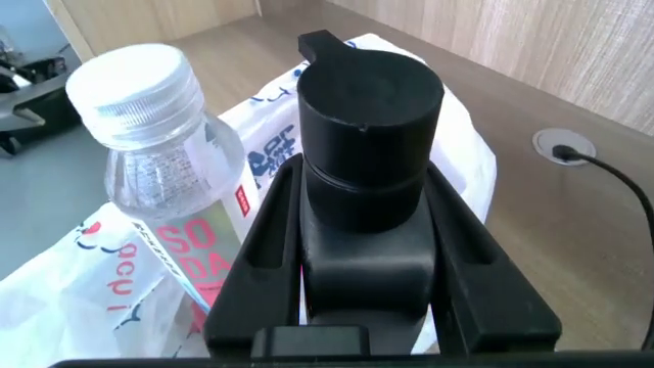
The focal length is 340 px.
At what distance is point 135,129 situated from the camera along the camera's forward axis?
10.3 centimetres

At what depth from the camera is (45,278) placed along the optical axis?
0.162 meters

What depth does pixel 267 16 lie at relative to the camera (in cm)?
66.3

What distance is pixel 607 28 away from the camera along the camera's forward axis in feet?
1.097

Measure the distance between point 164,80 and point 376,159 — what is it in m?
0.077

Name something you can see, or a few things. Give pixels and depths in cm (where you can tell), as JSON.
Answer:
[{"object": "bag", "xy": [61, 286], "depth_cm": 16.7}, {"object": "clear bottle", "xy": [153, 133]}, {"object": "black cap", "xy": [369, 133], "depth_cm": 6.3}]

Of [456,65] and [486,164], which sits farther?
[456,65]

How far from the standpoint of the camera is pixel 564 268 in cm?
25.6

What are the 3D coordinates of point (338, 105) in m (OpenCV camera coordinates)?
(0.002, -0.015, 0.067)

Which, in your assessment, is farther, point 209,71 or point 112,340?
point 209,71

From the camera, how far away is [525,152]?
355mm

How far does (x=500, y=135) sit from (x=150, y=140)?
0.373 meters

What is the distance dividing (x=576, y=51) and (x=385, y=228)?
0.410 m

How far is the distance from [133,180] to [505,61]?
46.5 cm

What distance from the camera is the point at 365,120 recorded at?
0.209 feet

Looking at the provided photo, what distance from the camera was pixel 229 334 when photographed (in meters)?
0.064

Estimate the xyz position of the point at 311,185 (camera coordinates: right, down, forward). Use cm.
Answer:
(-0.4, 0.1, 8.3)

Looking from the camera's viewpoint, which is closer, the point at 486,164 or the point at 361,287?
the point at 361,287
